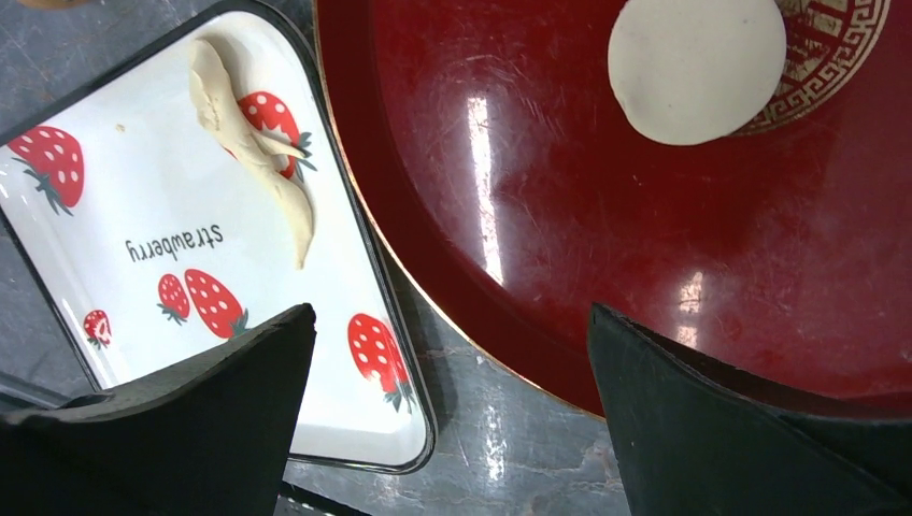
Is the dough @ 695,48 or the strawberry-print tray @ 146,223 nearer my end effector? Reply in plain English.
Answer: Nearer: the dough
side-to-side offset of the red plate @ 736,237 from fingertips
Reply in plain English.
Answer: 10.5 cm to the right or so.
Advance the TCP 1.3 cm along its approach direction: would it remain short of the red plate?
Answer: Yes.
